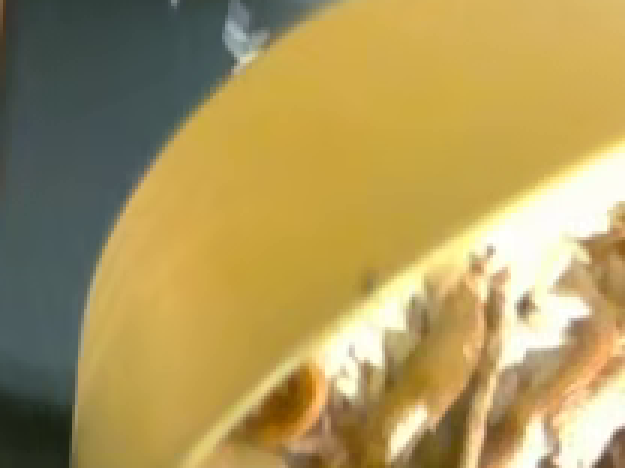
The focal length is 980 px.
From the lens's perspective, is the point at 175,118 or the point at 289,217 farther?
the point at 175,118

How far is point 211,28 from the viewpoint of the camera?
7.77 inches

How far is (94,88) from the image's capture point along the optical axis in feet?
0.665

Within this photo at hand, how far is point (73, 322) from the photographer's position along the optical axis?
23.7 cm

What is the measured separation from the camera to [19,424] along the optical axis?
25.5 cm

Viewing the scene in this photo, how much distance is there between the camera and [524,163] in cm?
6.6

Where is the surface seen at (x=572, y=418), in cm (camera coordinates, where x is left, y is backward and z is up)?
(-2.7, -11.9, -2.0)

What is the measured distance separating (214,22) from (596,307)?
0.106 metres

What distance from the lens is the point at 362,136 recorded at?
0.078 m

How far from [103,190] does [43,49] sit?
3.6 centimetres

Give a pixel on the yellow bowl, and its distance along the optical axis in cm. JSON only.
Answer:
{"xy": [473, 58], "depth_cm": 7.9}

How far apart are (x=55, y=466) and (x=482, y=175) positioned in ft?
0.718

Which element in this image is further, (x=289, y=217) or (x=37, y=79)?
(x=37, y=79)

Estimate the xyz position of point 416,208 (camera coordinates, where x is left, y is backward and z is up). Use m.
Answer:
(-0.006, -0.068, 0.002)

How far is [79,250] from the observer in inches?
8.88

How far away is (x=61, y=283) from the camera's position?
9.07 inches

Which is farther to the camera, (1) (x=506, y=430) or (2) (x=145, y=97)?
(2) (x=145, y=97)

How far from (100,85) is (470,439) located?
0.117m
